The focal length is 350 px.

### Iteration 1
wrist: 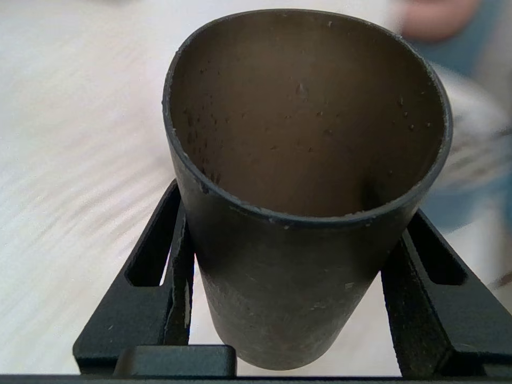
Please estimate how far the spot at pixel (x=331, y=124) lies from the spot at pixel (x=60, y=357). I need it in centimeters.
Around 23.7 cm.
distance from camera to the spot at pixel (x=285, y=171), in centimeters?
Around 17.9 cm.
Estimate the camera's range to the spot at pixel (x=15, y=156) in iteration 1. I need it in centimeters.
Around 40.6 cm.

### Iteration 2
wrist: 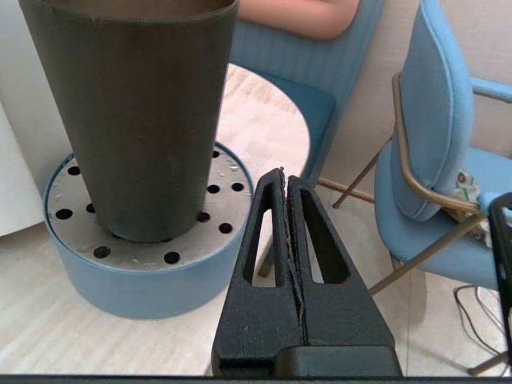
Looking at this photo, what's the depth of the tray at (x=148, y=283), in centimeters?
Around 18.2 cm.
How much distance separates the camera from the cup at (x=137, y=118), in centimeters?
Around 12.8 cm.
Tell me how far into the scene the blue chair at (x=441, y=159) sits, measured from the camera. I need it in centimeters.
Around 57.0 cm.

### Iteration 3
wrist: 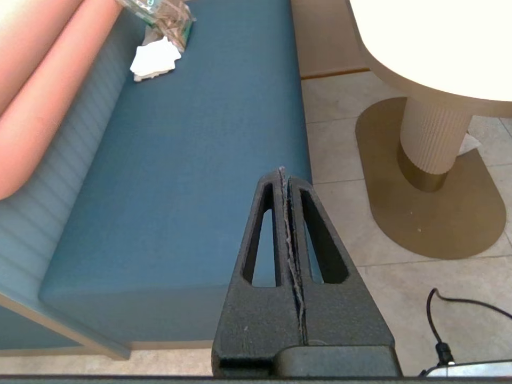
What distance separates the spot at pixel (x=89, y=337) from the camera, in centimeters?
Around 83.3 cm.
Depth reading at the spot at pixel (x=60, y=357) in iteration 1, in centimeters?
Around 23.5 cm.

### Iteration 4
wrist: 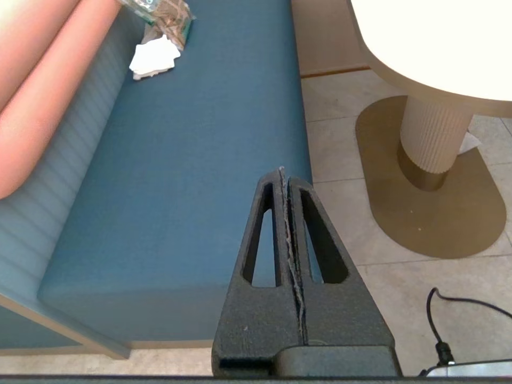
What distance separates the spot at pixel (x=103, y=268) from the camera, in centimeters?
Around 67.9 cm.
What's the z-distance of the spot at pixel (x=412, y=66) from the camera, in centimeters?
Around 40.2 cm.
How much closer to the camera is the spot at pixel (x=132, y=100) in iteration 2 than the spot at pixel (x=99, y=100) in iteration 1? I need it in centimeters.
36.9 cm.
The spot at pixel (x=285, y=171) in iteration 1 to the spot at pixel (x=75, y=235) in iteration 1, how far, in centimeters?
Around 23.3 cm.
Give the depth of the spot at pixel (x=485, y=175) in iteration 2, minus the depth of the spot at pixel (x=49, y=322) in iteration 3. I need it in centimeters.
24.2 cm.
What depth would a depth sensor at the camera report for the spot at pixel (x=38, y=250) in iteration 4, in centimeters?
Around 71.1 cm.
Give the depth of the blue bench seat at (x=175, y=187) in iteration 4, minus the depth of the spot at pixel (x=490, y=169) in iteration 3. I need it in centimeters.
-38.5 cm.
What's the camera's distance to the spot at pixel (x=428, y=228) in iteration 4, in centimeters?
Around 105.3 cm.
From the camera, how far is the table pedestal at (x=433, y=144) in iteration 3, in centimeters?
Around 100.6 cm.
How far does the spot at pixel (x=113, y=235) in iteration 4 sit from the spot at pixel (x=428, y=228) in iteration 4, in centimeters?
Around 88.9 cm.
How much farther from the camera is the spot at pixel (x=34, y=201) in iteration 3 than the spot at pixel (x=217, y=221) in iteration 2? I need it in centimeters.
50.6 cm.
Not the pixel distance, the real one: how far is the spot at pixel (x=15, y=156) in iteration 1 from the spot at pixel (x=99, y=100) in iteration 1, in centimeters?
Around 13.8 cm.
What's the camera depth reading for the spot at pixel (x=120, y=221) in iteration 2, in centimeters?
Around 17.4 cm.
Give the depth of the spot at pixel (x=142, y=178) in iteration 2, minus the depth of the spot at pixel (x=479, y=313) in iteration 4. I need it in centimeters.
-74.2 cm.
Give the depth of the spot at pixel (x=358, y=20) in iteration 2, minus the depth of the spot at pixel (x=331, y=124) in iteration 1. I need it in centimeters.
82.6 cm.
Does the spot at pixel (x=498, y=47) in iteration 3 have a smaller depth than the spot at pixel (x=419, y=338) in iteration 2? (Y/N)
Y.
